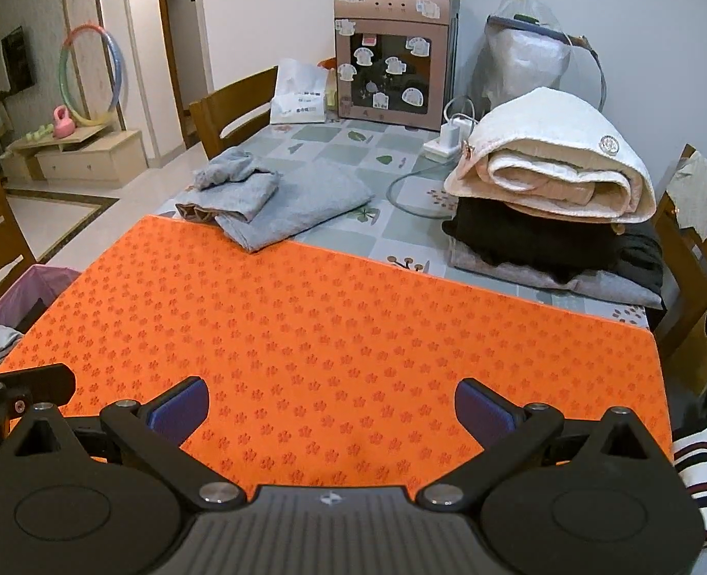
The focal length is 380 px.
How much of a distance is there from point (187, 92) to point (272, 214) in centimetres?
365.8

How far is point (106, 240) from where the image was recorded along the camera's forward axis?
1.913m

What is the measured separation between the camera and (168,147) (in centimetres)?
264.1

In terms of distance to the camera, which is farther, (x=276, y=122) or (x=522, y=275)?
(x=276, y=122)

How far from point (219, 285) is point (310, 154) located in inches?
16.00

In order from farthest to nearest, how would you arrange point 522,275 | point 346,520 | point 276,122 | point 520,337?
point 276,122 → point 522,275 → point 520,337 → point 346,520

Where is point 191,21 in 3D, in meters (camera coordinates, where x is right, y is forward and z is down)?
(-1.521, 2.782, -2.579)

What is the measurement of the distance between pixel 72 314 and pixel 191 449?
283mm

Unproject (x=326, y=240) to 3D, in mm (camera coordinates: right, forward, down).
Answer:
(-37, 526, -65)

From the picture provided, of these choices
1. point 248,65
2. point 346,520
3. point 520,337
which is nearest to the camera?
point 346,520

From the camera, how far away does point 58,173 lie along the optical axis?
249.9 centimetres

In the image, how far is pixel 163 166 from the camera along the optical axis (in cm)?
263.0

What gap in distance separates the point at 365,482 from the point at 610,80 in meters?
1.127

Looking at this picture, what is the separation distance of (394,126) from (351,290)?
0.594m

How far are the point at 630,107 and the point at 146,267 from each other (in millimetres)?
1231

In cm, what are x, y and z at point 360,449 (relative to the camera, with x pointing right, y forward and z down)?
(0.7, 30.6, 13.8)

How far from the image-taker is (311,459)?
0.299 meters

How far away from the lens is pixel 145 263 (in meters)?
0.490

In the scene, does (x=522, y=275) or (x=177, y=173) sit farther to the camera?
(x=177, y=173)

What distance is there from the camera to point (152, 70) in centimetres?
220.2

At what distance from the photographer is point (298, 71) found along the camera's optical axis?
853 mm

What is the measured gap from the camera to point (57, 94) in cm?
232.5

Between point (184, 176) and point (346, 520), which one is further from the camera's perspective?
point (184, 176)
